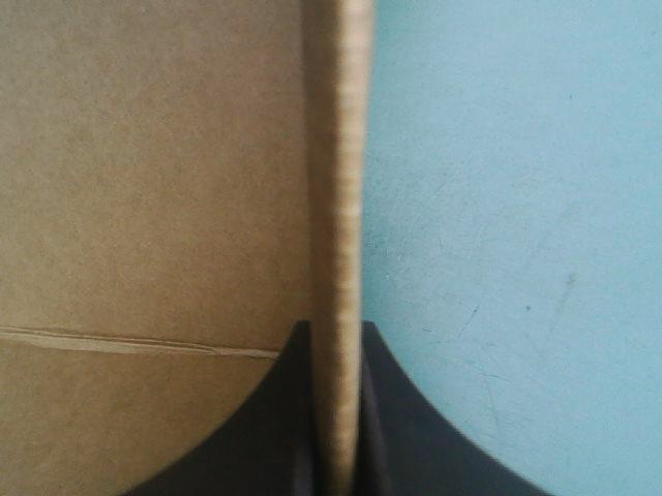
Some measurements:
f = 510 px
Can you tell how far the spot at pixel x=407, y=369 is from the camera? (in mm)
I'd estimate 371 mm.
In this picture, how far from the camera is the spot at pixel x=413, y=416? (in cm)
Looks like 8.0 cm.
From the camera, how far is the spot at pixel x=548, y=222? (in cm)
That's 38.8 cm.
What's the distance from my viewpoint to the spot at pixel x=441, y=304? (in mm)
Roughly 380 mm.
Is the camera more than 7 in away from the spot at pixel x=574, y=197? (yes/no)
yes
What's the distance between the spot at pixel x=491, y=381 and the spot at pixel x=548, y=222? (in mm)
126 mm or so.
